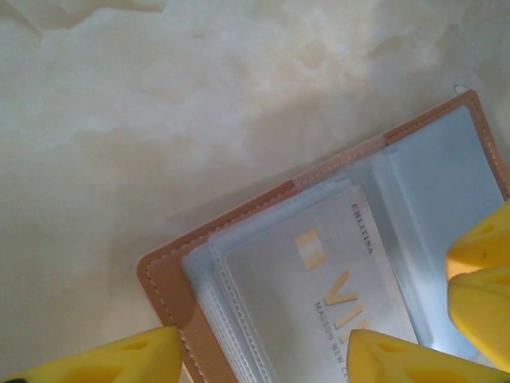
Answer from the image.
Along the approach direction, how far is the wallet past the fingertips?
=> ~3.1 cm
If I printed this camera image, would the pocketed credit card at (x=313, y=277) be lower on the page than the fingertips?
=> no
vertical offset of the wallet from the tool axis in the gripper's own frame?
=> up by 1.0 cm
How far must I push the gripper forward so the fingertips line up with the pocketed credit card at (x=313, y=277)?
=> ~2.4 cm
